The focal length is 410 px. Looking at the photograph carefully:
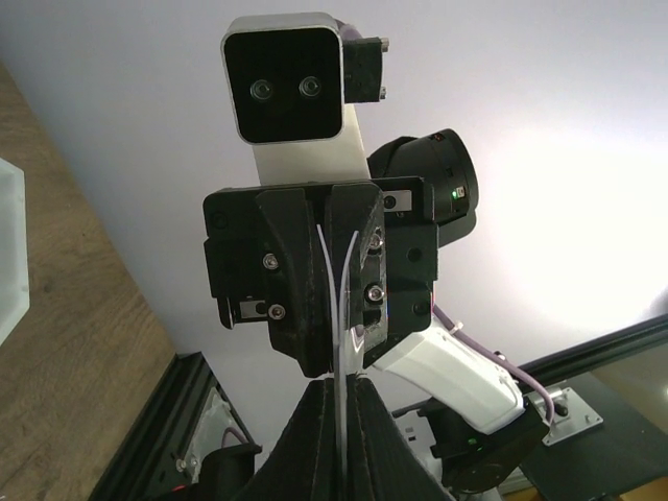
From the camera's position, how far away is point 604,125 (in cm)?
64.7

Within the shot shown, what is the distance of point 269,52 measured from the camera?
14.1 cm

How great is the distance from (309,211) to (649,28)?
73.1 centimetres

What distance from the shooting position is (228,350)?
74.4 cm

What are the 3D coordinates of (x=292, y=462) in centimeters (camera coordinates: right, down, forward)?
(-0.6, 3.0, 5.8)

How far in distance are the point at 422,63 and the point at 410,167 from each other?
42.9 cm

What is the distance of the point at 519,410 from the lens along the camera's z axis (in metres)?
0.39

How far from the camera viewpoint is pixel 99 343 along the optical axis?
0.51 meters

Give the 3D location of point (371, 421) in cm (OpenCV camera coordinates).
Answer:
(0.6, 2.8, 6.9)

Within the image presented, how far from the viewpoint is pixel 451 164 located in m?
0.24

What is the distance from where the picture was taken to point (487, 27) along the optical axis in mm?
587

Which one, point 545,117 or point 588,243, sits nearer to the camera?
point 545,117

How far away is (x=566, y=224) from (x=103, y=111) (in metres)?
0.77

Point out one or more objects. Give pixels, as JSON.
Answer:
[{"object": "cards", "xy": [336, 303]}]

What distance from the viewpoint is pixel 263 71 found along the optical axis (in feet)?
0.47

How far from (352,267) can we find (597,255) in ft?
2.49

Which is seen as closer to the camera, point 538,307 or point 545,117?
point 545,117

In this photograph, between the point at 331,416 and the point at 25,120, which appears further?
the point at 25,120
